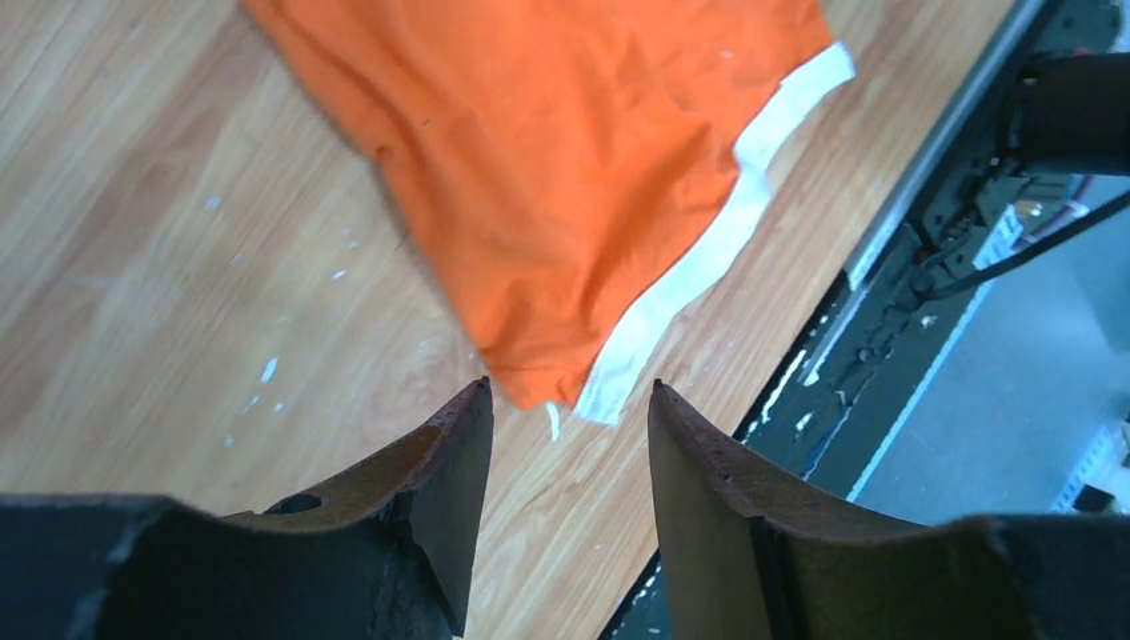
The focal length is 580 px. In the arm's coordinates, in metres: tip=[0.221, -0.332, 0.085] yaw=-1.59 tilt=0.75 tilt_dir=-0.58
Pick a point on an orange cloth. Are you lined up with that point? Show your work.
Orange cloth: at (547, 116)
Where the gripper would land if it went straight down: (486, 327)
Error right in the image: about 0.023 m
Error up in the image: about 0.072 m
Image right, in the arm's axes = (cos(yaw), sin(yaw)) = (cos(-1.59), sin(-1.59)) = (-0.019, -1.000)
Image up, in the arm's axes = (-sin(yaw), cos(yaw)) = (1.000, -0.019)
Move = error right * image right + error up * image up = 0.023 * (-0.019, -1.000) + 0.072 * (1.000, -0.019) = (0.072, -0.024) m
Target = tip + move = (0.221, -0.332) + (0.072, -0.024) = (0.293, -0.356) m
Length of the move = sqrt(0.072^2 + (-0.024)^2) = 0.076 m
Lined up (within 0.02 m)? 0.076 >= 0.02, so no
